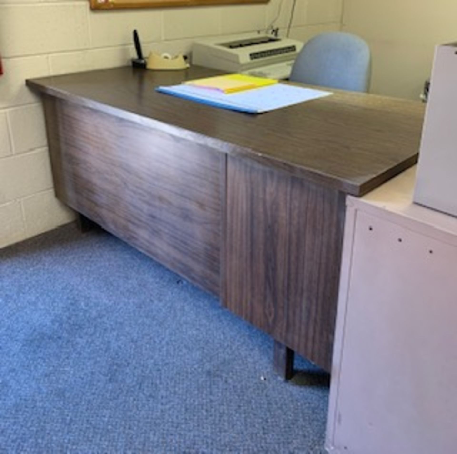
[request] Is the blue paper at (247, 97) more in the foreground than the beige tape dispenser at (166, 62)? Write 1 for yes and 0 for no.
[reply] 1
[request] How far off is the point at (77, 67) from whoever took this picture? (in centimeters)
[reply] 380.2 cm
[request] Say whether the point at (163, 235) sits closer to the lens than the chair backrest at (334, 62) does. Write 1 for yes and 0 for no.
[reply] 1
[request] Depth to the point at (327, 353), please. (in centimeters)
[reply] 262.3 cm
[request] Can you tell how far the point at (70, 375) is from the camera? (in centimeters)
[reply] 296.5 cm
